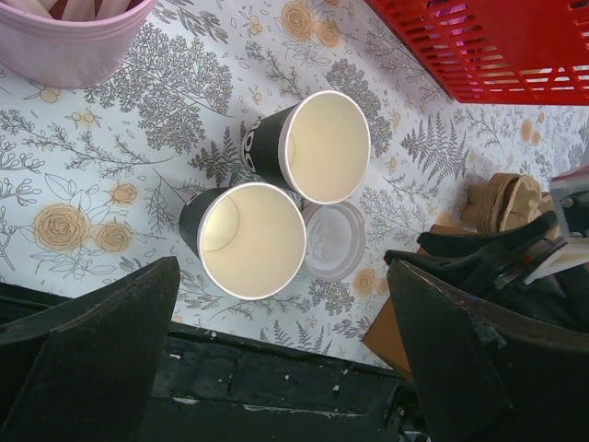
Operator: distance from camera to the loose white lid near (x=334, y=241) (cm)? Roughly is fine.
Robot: 42 cm.
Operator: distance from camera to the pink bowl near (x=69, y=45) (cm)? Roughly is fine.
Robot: 17 cm.
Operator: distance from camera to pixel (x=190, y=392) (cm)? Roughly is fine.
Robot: 38 cm.
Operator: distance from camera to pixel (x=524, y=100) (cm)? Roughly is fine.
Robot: 44 cm.
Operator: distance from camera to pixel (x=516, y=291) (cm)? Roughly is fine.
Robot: 23 cm.
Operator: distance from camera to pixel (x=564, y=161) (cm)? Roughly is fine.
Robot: 74 cm.
